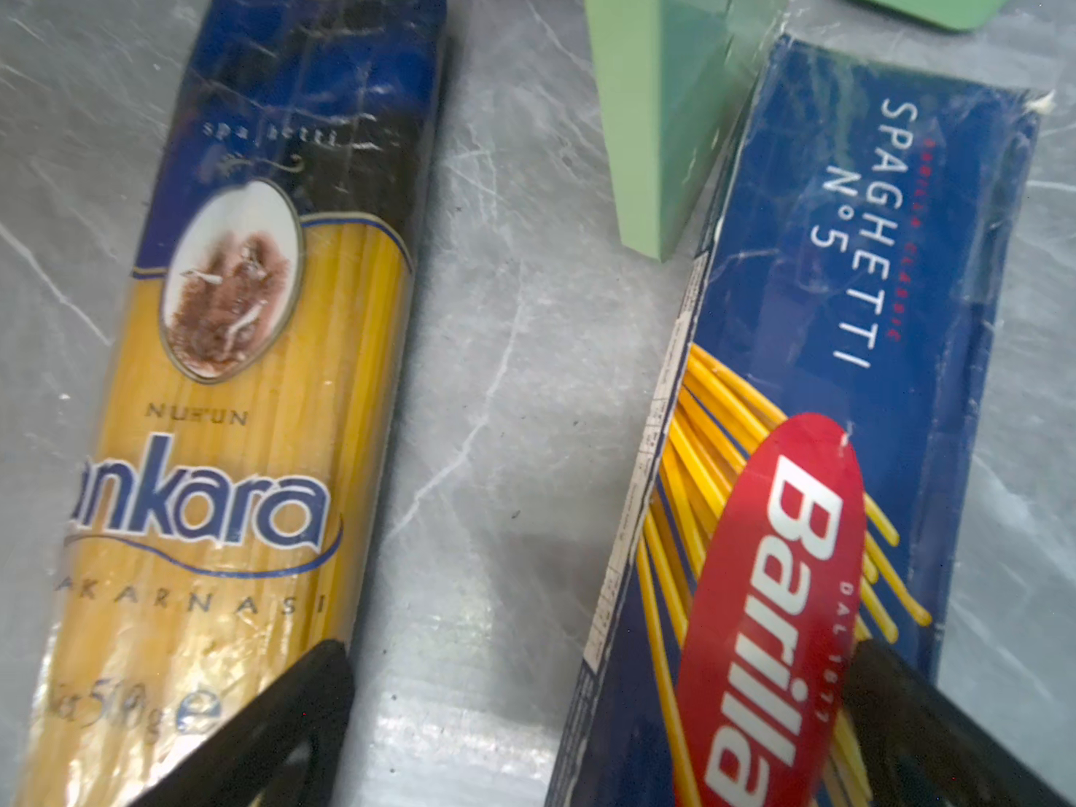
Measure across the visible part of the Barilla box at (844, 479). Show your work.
Physical size ~ 7.1 cm
Endpoints: (646, 428), (960, 509)
Apparent size = sqrt((960 - 646)**2 + (509 - 428)**2) = 324 px
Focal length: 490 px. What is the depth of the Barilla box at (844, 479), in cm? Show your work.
Depth = focal length * physical size / apparent size = 490 * 7.1 / 324 = 10.7 cm
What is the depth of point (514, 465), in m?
0.150
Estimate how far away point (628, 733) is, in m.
0.098
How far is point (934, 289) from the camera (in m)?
0.114
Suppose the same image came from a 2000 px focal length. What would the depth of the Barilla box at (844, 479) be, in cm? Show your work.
Depth = focal length * physical size / apparent size = 2000 * 7.1 / 324 = 43.8 cm
